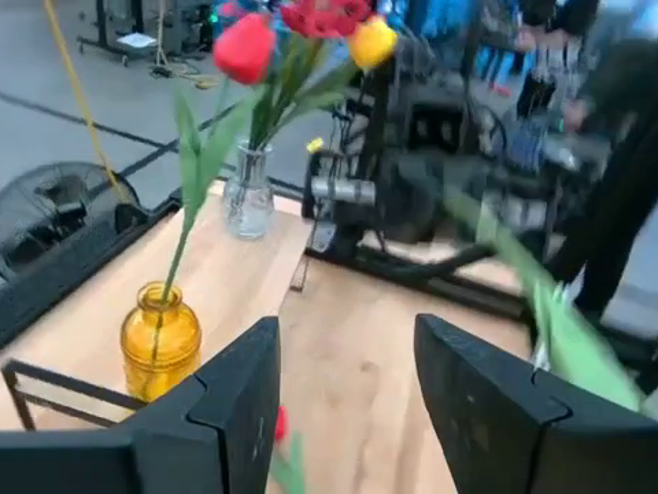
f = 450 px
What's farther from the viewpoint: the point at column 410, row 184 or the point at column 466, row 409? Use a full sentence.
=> Of the point at column 410, row 184 and the point at column 466, row 409, the more distant from the viewpoint is the point at column 410, row 184.
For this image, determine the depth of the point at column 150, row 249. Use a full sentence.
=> From the viewpoint of this photo, the point at column 150, row 249 is 31.3 inches away.
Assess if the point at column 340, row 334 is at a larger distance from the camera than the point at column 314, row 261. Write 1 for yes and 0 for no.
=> 0
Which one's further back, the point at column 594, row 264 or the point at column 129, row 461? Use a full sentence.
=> When the point at column 594, row 264 and the point at column 129, row 461 are compared by camera distance, the farther is the point at column 594, row 264.
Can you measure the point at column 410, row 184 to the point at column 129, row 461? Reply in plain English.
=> Straight-line distance, the point at column 410, row 184 to the point at column 129, row 461: 11.5 inches.
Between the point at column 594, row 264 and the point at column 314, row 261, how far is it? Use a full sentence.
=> In the real scene, the point at column 314, row 261 and the point at column 594, row 264 are separated by 18.6 inches, point to point.
